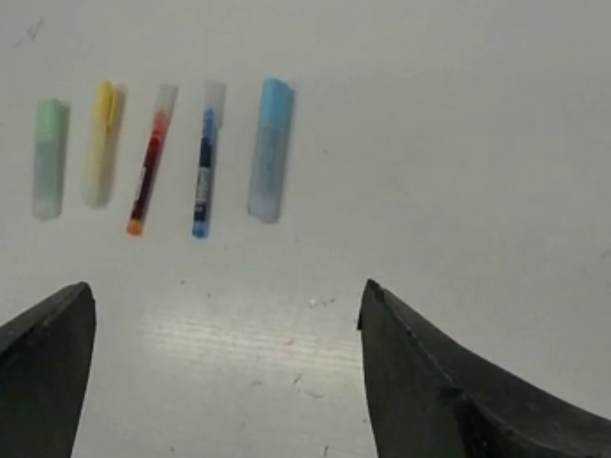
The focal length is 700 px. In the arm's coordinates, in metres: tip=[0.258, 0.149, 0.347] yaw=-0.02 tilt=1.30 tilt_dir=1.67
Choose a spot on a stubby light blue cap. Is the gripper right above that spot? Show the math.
Stubby light blue cap: at (275, 113)
Spot straight below the gripper: (455, 440)
Gap right in the image ≈ -0.114 m
Gap up in the image ≈ 0.259 m
Image right, in the arm's axes = (cos(yaw), sin(yaw)) = (cos(-0.02), sin(-0.02)) = (1.000, -0.020)
Image up, in the arm's axes = (-sin(yaw), cos(yaw)) = (0.020, 1.000)
Move = gap right × image right + gap up × image up = -0.114 × (1.000, -0.020) + 0.259 × (0.020, 1.000) = (-0.109, 0.261) m
Target = tip + move = (0.258, 0.149) + (-0.109, 0.261) = (0.149, 0.410) m
Distance to move = √((-0.109)² + 0.261²) = 0.283 m
Lined up (within 0.02 m)? 0.283 ≥ 0.02, so no
